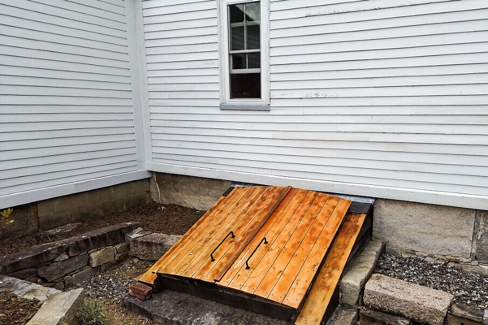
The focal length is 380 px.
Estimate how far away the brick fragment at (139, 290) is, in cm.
337.3
